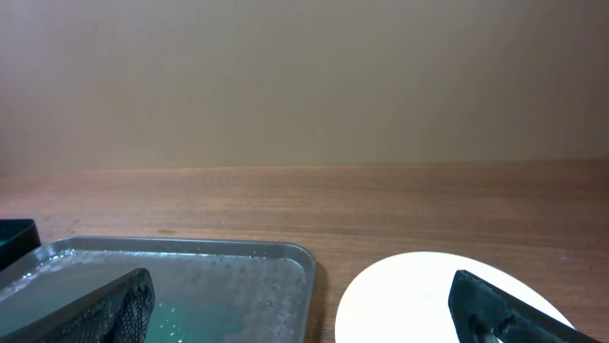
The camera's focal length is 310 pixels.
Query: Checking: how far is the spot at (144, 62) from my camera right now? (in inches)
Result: About 23.7 inches.
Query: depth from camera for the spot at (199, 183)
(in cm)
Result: I'd estimate 61.6 centimetres.
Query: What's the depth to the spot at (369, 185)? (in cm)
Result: I'd estimate 53.8 centimetres.
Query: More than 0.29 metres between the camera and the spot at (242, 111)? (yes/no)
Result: Yes.
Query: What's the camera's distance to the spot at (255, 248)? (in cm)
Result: It's 39.4 centimetres away.
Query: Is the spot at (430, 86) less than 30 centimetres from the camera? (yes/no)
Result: No.
